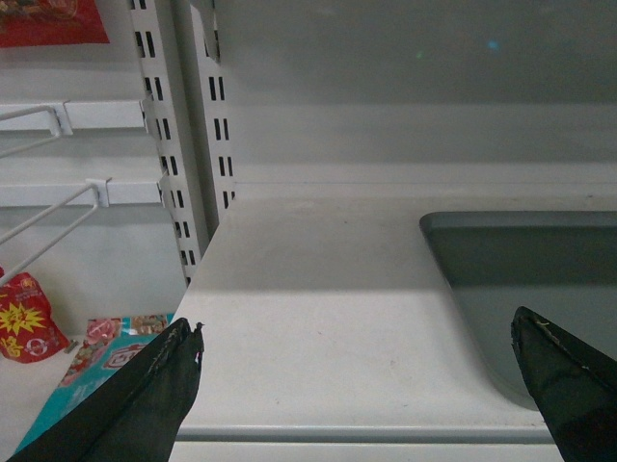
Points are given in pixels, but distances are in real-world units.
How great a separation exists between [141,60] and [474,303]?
445mm

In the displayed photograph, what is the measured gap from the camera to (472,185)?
52.1 centimetres

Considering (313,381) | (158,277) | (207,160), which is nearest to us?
(313,381)

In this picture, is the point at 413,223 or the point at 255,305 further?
the point at 413,223

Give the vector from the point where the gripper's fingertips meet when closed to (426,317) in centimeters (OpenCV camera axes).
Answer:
(8.3, 4.3, 21.6)

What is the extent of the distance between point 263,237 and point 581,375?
38.1cm

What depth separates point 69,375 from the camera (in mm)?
546

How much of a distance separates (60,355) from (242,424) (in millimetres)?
511

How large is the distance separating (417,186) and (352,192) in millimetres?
88

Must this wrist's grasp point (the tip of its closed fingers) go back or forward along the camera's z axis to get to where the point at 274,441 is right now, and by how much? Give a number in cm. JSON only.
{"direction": "forward", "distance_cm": 13.1}

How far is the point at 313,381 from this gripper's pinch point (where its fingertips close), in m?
0.179

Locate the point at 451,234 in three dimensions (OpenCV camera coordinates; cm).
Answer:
(15.1, -0.4, 42.5)

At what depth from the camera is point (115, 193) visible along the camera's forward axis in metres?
0.511

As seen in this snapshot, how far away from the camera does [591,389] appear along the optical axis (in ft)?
0.245

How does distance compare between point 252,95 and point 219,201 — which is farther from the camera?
point 219,201

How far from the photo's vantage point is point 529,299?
12.87 inches

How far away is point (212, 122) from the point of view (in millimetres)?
486

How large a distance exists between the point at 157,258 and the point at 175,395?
1.749ft

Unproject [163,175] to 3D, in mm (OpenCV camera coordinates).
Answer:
(-199, -82, 515)

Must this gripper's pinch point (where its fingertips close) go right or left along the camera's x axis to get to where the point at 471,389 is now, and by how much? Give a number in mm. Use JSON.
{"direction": "right", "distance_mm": 95}

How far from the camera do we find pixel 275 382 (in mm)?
263

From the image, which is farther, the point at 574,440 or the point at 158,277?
the point at 158,277

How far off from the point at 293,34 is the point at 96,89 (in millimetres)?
240

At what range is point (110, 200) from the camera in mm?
515

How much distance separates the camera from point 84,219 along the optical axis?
52.9 centimetres

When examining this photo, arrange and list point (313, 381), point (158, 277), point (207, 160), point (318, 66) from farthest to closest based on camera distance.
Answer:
point (158, 277) > point (207, 160) > point (318, 66) > point (313, 381)

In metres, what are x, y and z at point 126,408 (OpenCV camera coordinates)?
(-0.033, 0.031, 0.069)
